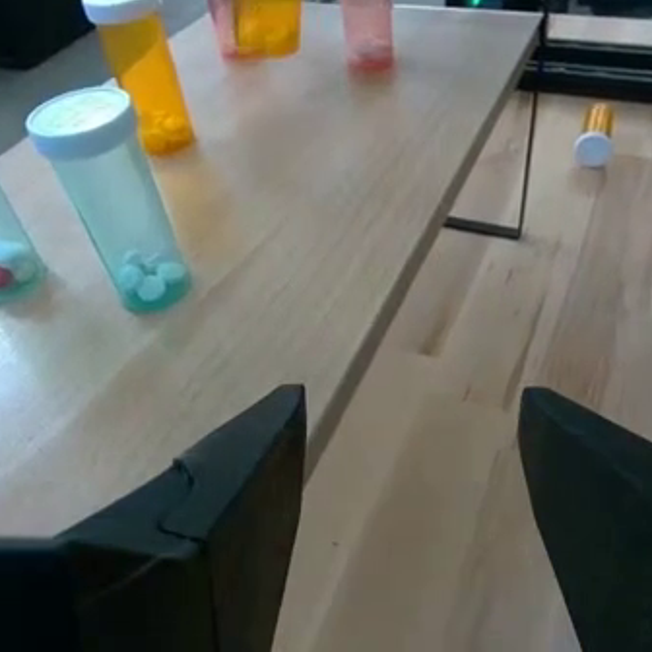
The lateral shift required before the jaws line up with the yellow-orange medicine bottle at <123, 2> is 9.7cm left.
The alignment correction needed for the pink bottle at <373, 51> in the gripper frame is 0.8cm left and 6.8cm up.
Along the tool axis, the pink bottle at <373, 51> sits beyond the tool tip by 22.5cm.
